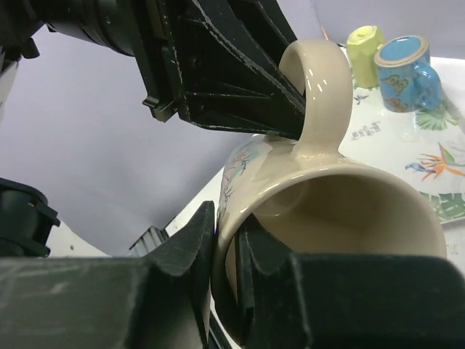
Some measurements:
<question>At a constant speed, which of the cream mug at (322, 201) or the blue mug at (410, 86) would the camera reach later if heading straight for it?</question>
<answer>the blue mug</answer>
<question>If the arm slides the blue mug at (410, 86) to the right in the image, does that move it away from or toward the cream mug at (322, 201)?</question>
<answer>away from</answer>
<question>In a copy of this image mirrored left-to-right, is the blue mug at (410, 86) to the right or left of the cream mug at (322, 201)?</question>
<answer>left</answer>
